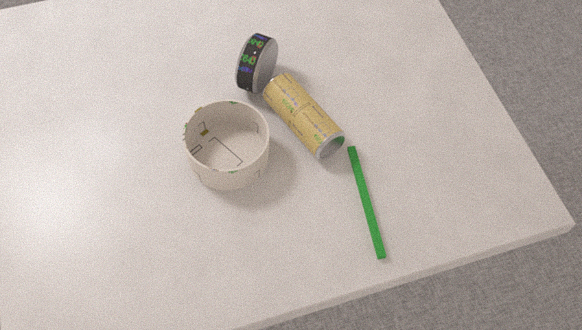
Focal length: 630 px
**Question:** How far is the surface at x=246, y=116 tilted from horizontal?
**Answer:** 88 deg

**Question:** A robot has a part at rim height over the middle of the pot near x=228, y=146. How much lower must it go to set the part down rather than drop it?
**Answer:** 1.9 inches

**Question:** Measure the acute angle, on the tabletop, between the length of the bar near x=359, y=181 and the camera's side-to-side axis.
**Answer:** 79 deg

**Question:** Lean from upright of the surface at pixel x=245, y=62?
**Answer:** 48 deg

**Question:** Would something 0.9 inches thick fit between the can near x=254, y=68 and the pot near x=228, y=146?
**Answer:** yes

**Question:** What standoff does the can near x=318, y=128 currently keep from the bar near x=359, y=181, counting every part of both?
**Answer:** 0.4 inches

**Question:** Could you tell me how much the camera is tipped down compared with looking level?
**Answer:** 59 deg

